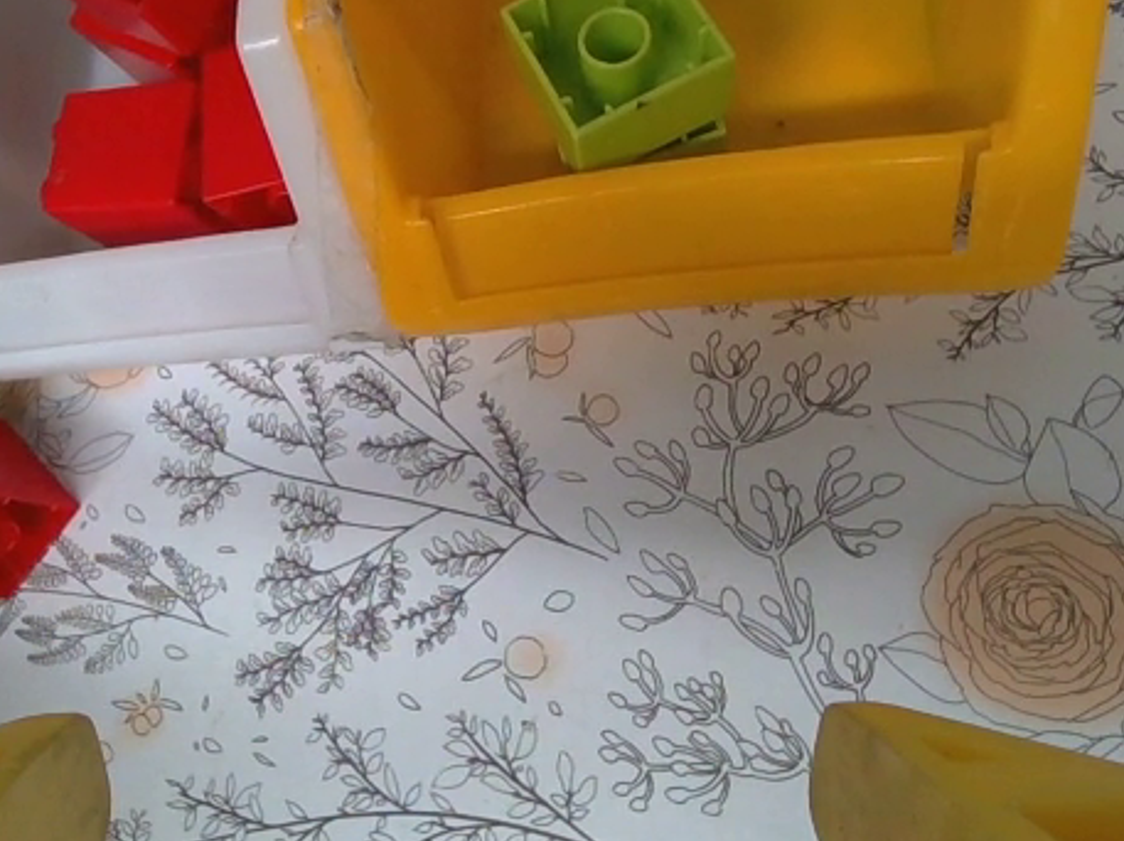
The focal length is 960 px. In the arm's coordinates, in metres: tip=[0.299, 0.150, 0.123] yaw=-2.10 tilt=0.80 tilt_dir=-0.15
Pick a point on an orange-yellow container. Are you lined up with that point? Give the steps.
Orange-yellow container: pixel (913, 20)
Where the gripper would land, going straight down: (648, 708)
Error right in the image ≈ 0.068 m
Error up in the image ≈ 0.137 m
Image right, in the arm's axes = (cos(yaw), sin(yaw)) = (cos(-2.10), sin(-2.10)) = (-0.505, -0.863)
Image up, in the arm's axes = (-sin(yaw), cos(yaw)) = (0.863, -0.505)
Move = error right × image right + error up × image up = 0.068 × (-0.505, -0.863) + 0.137 × (0.863, -0.505) = (0.084, -0.128) m
New position = tip + move = (0.299, 0.150) + (0.084, -0.128) = (0.383, 0.022) m
Length of the move = √(0.084² + (-0.128)²) = 0.153 m
Lined up (within 0.02 m)? 0.153 ≥ 0.02, so no
